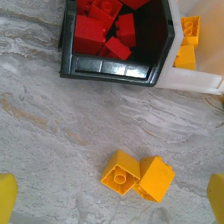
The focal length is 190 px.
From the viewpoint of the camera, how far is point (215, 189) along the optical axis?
8.8 centimetres

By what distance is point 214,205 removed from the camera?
0.291 feet

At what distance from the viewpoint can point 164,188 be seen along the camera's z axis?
0.686ft

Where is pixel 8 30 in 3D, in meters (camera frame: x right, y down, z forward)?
(-0.126, -0.099, 0.228)

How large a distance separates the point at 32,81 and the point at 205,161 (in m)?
0.259

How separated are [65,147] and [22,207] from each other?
0.071m

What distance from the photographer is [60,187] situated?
20.1 centimetres

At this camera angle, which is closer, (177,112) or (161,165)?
(161,165)

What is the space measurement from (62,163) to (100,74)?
0.355 ft

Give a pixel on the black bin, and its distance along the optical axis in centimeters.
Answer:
[112, 68], 21.9 centimeters

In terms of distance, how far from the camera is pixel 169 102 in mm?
287

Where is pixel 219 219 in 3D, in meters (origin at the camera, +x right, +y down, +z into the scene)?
(0.048, 0.048, 0.085)

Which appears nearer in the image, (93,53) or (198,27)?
(93,53)

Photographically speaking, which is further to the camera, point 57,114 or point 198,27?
point 198,27

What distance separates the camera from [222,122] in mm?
315

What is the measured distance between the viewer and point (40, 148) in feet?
0.670

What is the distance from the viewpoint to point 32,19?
0.244 m

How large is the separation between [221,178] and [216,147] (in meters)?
0.241

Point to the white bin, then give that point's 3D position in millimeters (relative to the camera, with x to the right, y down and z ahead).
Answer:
(195, 80), at (114, -43, 263)
